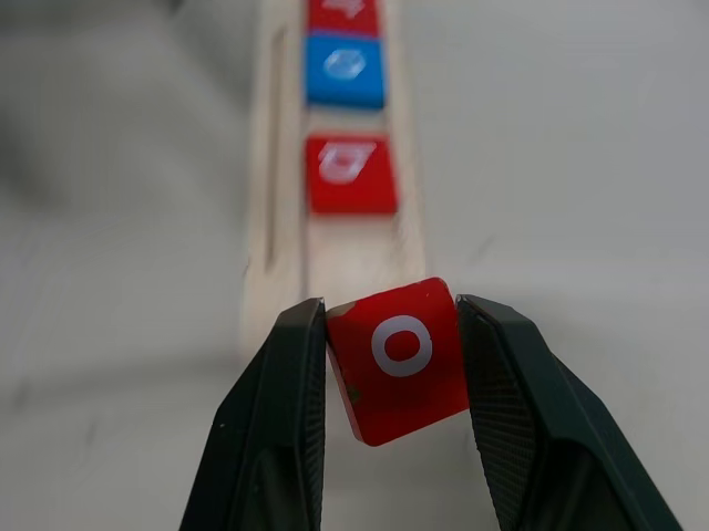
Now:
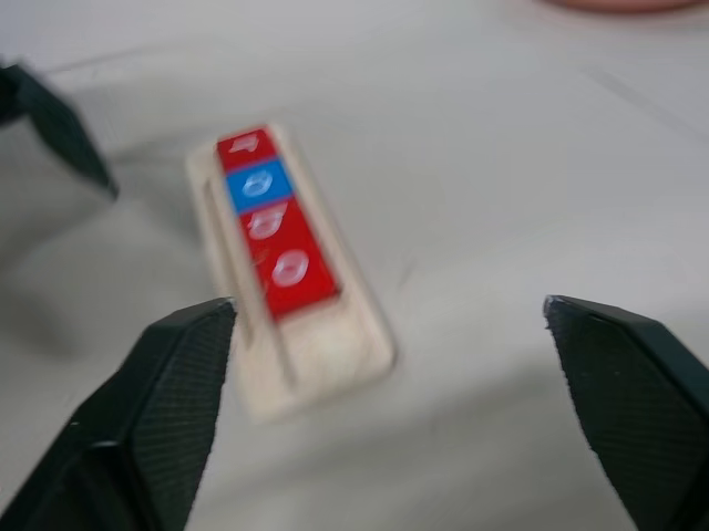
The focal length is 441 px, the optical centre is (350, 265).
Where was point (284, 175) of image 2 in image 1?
[379, 68]
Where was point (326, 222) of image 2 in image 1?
[408, 150]
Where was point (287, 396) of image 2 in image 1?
hidden
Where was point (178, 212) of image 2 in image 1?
[232, 55]
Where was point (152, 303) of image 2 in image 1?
[166, 161]
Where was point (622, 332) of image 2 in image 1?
on the gripper
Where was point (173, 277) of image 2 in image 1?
[202, 137]
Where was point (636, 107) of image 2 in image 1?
out of view
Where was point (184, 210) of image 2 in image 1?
[239, 55]
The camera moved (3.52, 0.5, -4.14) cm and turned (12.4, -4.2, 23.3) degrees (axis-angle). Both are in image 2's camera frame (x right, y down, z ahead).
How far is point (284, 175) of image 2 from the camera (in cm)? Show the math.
In image 1: (379, 68)
Lens distortion: small
Corrected for the turn = (379, 68) rotated by (-12.4, 4.2, -23.3) degrees = (351, 169)
Parallax in x = 351 - 284 = 67 px
Pixels from centre = 351 - 350 = 1 px
Depth = (focal length * move right - pixels from centre * move ahead) / parallax = (441 * 3.52 - 1 * (-4.14)) / 67 = (1552.32 - (-4.14)) / 67 = 1556.46 / 67 = 23.2 cm
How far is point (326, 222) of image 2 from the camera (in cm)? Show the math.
In image 1: (408, 150)
Lens distortion: small
Corrected for the turn = (408, 150) rotated by (-12.4, 4.2, -23.3) degrees = (408, 225)
Parallax in x = 408 - 326 = 82 px
Pixels from centre = 408 - 350 = 58 px
Depth = (focal length * move right - pixels from centre * move ahead) / parallax = (441 * 3.52 - 58 * (-4.14)) / 82 = (1552.32 - (-240.12)) / 82 = 1792.44 / 82 = 21.9 cm
